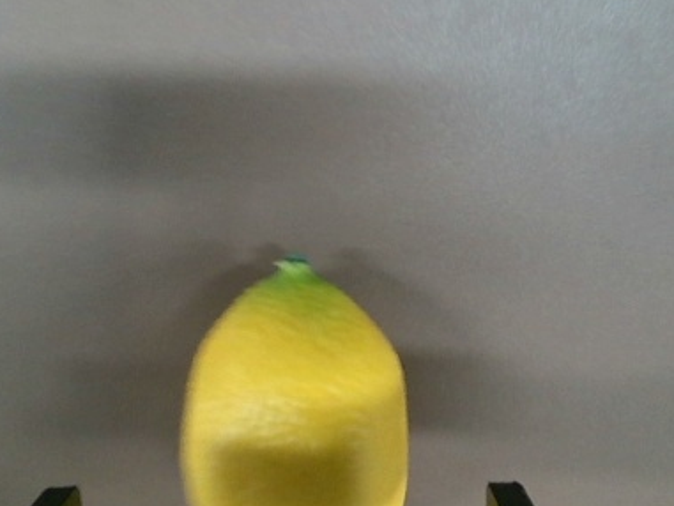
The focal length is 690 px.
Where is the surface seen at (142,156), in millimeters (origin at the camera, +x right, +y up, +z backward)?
(-60, 30, -210)

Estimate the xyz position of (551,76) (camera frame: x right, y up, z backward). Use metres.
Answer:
(0.062, 0.051, -0.197)

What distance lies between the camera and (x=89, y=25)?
0.200 metres

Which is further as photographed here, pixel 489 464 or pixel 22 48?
pixel 489 464

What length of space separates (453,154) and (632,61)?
5.7cm

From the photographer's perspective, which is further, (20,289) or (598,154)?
(20,289)

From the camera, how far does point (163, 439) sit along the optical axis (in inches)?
9.32

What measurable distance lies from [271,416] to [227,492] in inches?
0.93

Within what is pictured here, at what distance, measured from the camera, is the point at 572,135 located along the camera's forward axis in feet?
0.661

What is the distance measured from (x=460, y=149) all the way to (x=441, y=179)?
1.1cm

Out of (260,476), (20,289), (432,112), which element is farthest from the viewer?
(20,289)

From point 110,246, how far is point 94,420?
6.3 centimetres

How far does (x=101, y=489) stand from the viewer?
0.244 meters

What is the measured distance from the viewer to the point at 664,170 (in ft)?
0.666

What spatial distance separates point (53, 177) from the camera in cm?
21.3

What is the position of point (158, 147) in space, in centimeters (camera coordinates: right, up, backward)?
(-5.5, 3.2, -20.9)

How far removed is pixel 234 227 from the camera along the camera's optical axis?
215 mm

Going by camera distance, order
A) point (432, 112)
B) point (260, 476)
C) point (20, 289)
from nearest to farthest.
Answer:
point (260, 476) < point (432, 112) < point (20, 289)

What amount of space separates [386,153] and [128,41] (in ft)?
0.274

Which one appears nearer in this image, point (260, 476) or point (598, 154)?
point (260, 476)

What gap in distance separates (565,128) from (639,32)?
3.3 cm

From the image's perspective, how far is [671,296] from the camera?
0.213 metres

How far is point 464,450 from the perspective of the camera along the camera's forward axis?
0.760 feet
